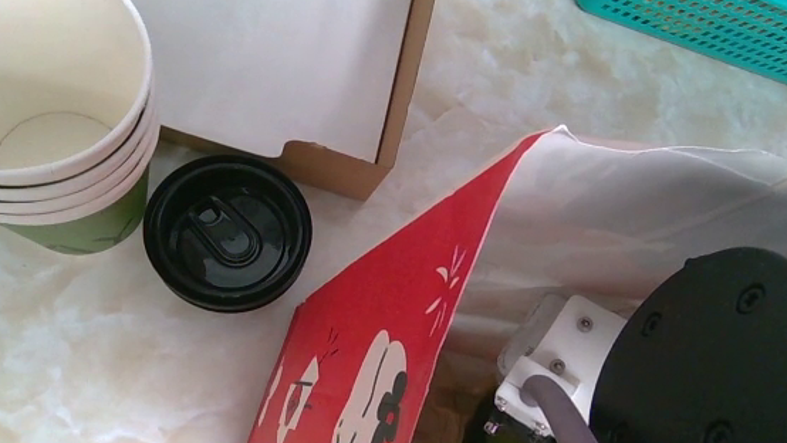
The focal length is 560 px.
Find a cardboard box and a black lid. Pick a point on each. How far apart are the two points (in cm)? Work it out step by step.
Cardboard box: at (324, 168), depth: about 33.3 cm
Black lid: at (226, 227), depth: about 32.3 cm
Gap across the image: about 6.6 cm
Depth gap = 33.3 - 32.3 = 1.0 cm
Straight-line distance = sqrt(gap across the image^2 + depth gap^2) = sqrt(6.6^2 + 1.0^2) = 6.7 cm
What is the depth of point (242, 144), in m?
0.346
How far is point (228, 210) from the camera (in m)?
0.325
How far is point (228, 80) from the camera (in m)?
0.351
